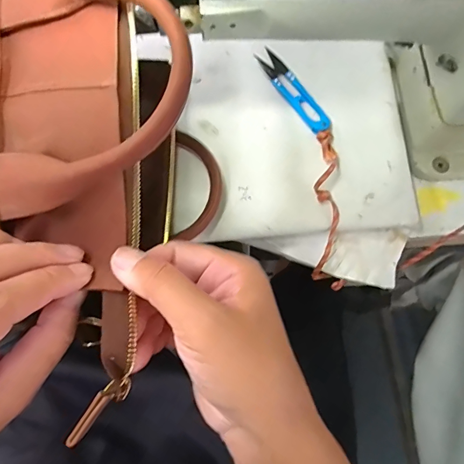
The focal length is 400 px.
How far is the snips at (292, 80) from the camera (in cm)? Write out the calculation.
Edges: (265, 49), (330, 127)
True span: about 9.3 cm
Apparent span = sqrt((330 - 265)^2 + (127 - 49)^2) = 102 px
Depth = focal length * true span / apparent span = 400 * 9.3 / 102 = 36.5 cm
